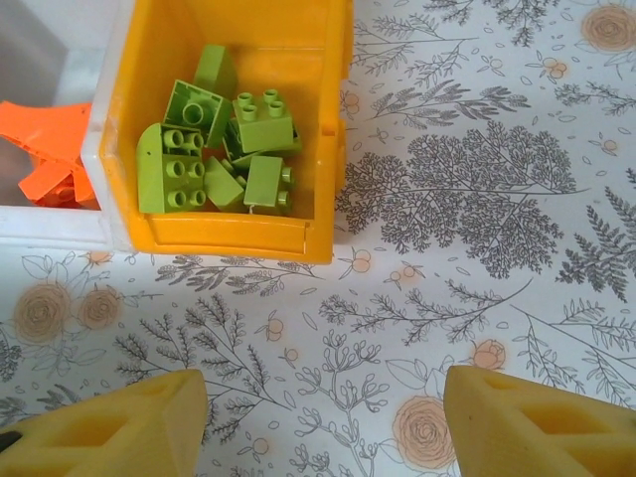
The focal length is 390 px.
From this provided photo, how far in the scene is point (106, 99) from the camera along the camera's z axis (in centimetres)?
20.4

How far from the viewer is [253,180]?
0.763ft

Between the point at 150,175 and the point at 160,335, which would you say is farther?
the point at 160,335

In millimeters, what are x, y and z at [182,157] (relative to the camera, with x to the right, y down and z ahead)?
(-77, -45, 215)

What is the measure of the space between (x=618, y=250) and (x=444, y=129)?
5.19 inches

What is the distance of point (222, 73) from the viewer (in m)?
0.261

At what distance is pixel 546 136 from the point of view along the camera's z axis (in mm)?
259

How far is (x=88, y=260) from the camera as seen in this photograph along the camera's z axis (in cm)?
26.7

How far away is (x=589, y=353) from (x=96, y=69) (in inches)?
15.69

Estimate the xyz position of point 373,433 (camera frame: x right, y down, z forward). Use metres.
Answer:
(0.030, 0.113, 0.223)

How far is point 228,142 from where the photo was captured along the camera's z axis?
0.248 meters

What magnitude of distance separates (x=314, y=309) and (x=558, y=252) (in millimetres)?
156

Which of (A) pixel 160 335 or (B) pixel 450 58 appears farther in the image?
(B) pixel 450 58

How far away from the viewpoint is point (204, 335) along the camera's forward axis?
0.246m

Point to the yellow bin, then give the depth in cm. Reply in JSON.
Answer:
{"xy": [229, 238], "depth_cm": 22.2}

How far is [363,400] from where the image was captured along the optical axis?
22.8 centimetres

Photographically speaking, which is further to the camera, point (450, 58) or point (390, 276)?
point (450, 58)

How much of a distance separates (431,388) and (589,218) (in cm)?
14.6
